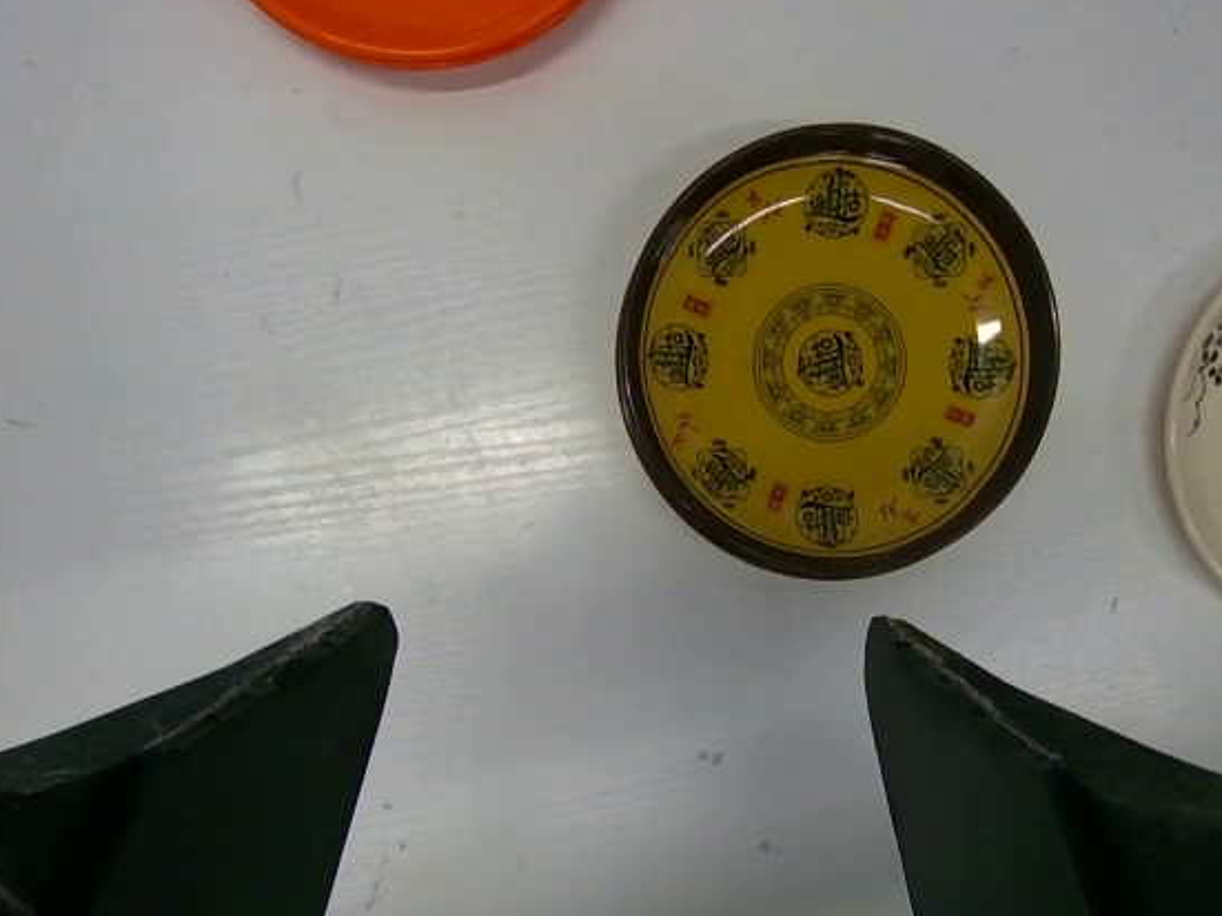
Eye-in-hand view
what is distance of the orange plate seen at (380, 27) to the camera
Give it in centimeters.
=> 28.7 cm
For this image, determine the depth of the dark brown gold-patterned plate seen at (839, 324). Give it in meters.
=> 0.309 m
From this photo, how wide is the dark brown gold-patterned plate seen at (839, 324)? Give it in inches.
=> 6.1 in
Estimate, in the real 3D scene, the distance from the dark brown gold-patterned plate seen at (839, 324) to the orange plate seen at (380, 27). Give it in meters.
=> 0.184 m
